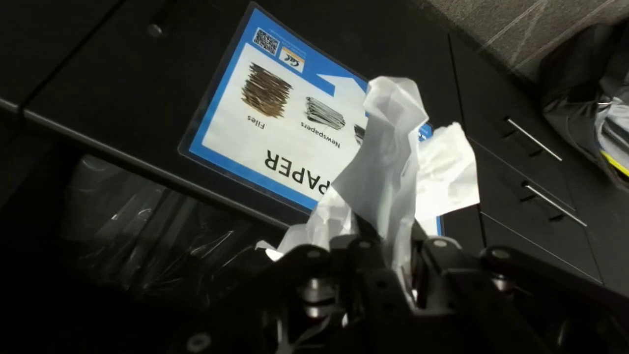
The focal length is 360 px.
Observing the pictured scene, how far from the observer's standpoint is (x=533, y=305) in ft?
0.378

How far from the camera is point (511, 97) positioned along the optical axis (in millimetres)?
769

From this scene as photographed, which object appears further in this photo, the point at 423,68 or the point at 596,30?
the point at 596,30

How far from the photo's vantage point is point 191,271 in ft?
1.976

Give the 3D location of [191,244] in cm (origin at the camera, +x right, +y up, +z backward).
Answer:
(-21.4, -11.3, -62.0)

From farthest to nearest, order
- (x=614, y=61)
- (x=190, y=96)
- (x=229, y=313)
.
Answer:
(x=614, y=61)
(x=190, y=96)
(x=229, y=313)

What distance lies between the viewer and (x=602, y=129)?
0.732m

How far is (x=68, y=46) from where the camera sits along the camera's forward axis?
0.257 meters

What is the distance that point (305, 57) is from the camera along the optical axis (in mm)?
414

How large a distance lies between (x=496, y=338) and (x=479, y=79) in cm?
72.9

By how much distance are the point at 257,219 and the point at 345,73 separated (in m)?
0.245

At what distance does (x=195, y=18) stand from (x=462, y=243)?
14.57 inches

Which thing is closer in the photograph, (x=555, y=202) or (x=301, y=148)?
(x=301, y=148)

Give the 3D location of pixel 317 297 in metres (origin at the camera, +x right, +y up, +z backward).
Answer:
(0.000, -0.039, -0.119)

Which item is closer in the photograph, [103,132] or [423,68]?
[103,132]

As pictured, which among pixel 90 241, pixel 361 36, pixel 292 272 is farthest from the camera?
pixel 361 36

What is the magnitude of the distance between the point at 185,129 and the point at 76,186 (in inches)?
5.00

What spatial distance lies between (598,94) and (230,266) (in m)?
0.763

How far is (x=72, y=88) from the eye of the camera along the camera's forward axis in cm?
24.6

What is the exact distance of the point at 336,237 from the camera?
13.6 centimetres

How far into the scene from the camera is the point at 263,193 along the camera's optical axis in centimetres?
29.3

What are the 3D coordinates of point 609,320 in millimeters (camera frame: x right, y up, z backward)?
(76, -37, -94)

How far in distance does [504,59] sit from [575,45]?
0.145 m
